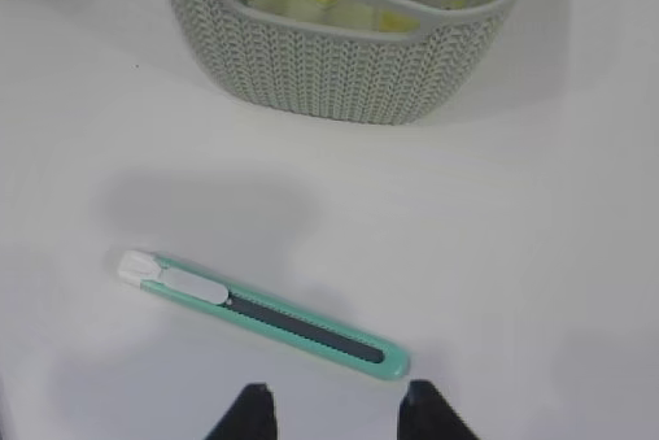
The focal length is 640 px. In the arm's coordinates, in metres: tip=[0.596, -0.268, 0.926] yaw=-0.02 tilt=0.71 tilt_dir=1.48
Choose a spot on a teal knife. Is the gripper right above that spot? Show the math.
Teal knife: pixel (266, 316)
Going straight down, the gripper lands at: (306, 429)
Gap right in the image ≈ -0.017 m
Gap up in the image ≈ 0.047 m
Image right, in the arm's axes = (cos(yaw), sin(yaw)) = (cos(-0.02), sin(-0.02)) = (1.000, -0.020)
Image up, in the arm's axes = (-sin(yaw), cos(yaw)) = (0.020, 1.000)
Move = gap right × image right + gap up × image up = -0.017 × (1.000, -0.020) + 0.047 × (0.020, 1.000) = (-0.016, 0.047) m
New position = tip + move = (0.596, -0.268) + (-0.016, 0.047) = (0.580, -0.221) m
Length of the move = √((-0.016)² + 0.047²) = 0.050 m
Lined up (within 0.02 m)? 0.050 ≥ 0.02, so no
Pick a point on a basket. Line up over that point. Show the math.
Basket: pixel (337, 59)
Going straight down, the gripper lands at: (306, 429)
Gap right in the image ≈ 0.010 m
Gap up in the image ≈ 0.141 m
Image right, in the arm's axes = (cos(yaw), sin(yaw)) = (cos(-0.02), sin(-0.02)) = (1.000, -0.020)
Image up, in the arm's axes = (-sin(yaw), cos(yaw)) = (0.020, 1.000)
Move = gap right × image right + gap up × image up = 0.010 × (1.000, -0.020) + 0.141 × (0.020, 1.000) = (0.013, 0.141) m
New position = tip + move = (0.596, -0.268) + (0.013, 0.141) = (0.609, -0.127) m
Length of the move = √(0.013² + 0.141²) = 0.142 m
Lined up to begin with (within 0.02 m)? 0.142 ≥ 0.02, so no
